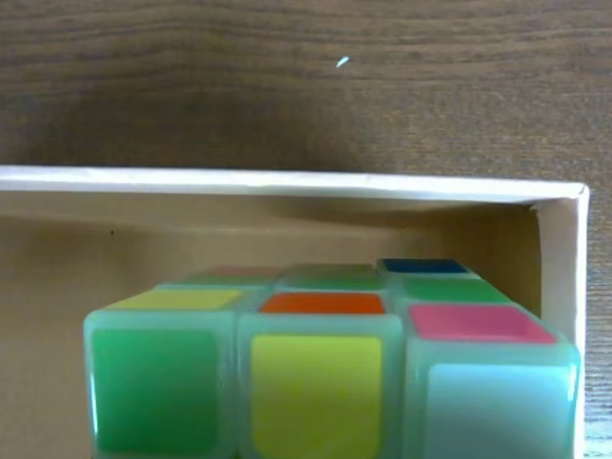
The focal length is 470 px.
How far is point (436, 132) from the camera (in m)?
0.18
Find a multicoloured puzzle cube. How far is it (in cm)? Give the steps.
Pixel: (362, 383)
Edge pixels: (90, 386), (576, 386)
Apparent size = 576 - 90 = 486 px
Actual size ≈ 6.1 cm
Distance from the camera = focal length × actual size / apparent size = 470 × 6.1 / 486 = 5.9 cm
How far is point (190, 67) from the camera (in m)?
0.18
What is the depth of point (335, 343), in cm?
5.8
